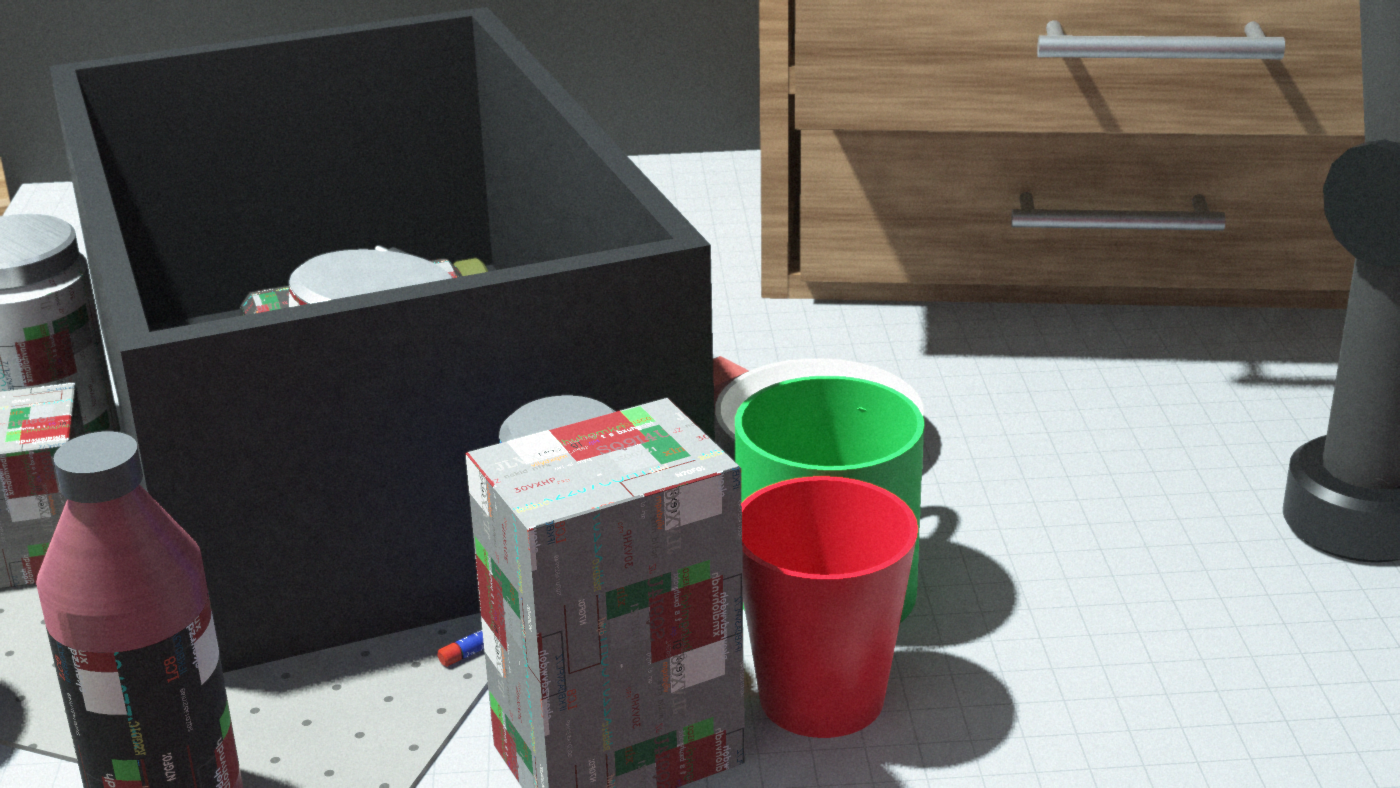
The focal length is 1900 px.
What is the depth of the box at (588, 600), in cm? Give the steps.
Physical size ~ 10.7 cm
Opposite edges: (481, 610), (742, 586)
Apparent size = sqrt((742 - 481)**2 + (610 - 586)**2) = 262 px
Depth = focal length * physical size / apparent size = 1900 * 10.7 / 262 = 77.6 cm
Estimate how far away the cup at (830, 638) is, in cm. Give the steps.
Physical size ~ 11.3 cm
Opposite edges: (830, 477), (830, 737)
Apparent size = 737 - 477 = 260 px
Depth = focal length * physical size / apparent size = 1900 * 11.3 / 260 = 82.6 cm
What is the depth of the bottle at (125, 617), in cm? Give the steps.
Physical size ~ 6.0 cm
Opposite edges: (47, 632), (209, 602)
Apparent size = sqrt((209 - 47)**2 + (632 - 602)**2) = 165 px
Depth = focal length * physical size / apparent size = 1900 * 6.0 / 165 = 69.1 cm
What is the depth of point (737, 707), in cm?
79.1
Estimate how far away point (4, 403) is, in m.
0.936
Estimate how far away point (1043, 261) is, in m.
1.155
